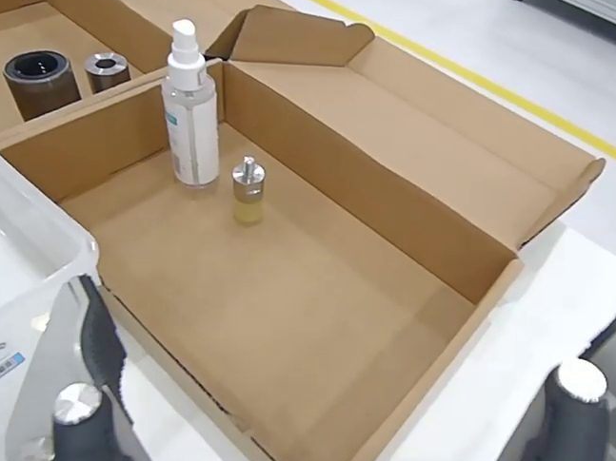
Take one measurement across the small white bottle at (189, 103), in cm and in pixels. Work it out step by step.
Actual span ~ 4.0 cm
Edges: (164, 107), (216, 100)
Span in the image = sqrt((216 - 164)**2 + (107 - 100)**2) = 52 px
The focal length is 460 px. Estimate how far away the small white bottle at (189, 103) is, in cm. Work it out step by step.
Distance from the camera = focal length * actual span / span in the image = 460 * 4.0 / 52 = 35.4 cm
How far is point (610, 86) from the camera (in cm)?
223.1
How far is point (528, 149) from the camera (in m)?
0.52
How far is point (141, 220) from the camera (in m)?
0.38
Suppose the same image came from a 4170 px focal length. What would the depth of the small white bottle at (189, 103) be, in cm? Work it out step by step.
Distance from the camera = focal length * actual span / span in the image = 4170 * 4.0 / 52 = 320.8 cm
